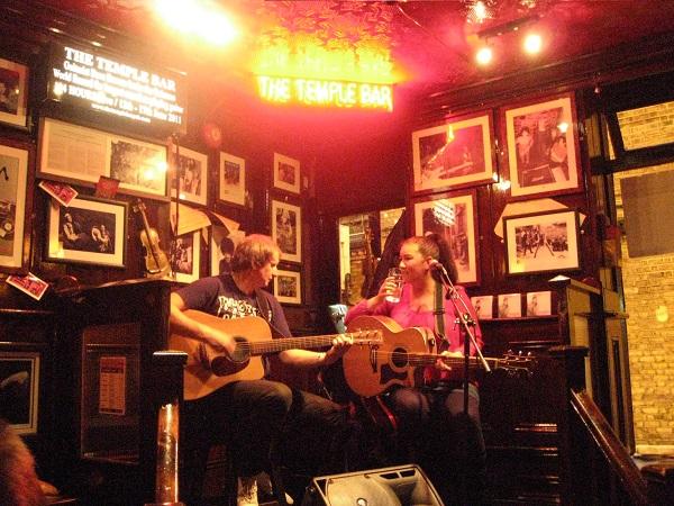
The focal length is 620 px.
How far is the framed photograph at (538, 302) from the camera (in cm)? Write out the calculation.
Edge pixels: (539, 291), (539, 316)
True size ≈ 21.8 cm
Size in the image = 316 - 291 = 25 px
Distance = focal length * true size / size in the image = 620 * 21.8 / 25 = 540.6 cm
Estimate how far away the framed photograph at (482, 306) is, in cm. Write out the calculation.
Edge pixels: (482, 295), (482, 320)
True size ≈ 21.7 cm
Size in the image = 320 - 295 = 25 px
Distance = focal length * true size / size in the image = 620 * 21.7 / 25 = 538.2 cm
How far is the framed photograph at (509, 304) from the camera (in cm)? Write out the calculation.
Edge pixels: (509, 293), (509, 319)
True size ≈ 22.5 cm
Size in the image = 319 - 293 = 26 px
Distance = focal length * true size / size in the image = 620 * 22.5 / 26 = 536.5 cm
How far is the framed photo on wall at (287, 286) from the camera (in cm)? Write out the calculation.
Edge pixels: (287, 270), (287, 303)
True size ≈ 33.5 cm
Size in the image = 303 - 270 = 33 px
Distance = focal length * true size / size in the image = 620 * 33.5 / 33 = 629.4 cm
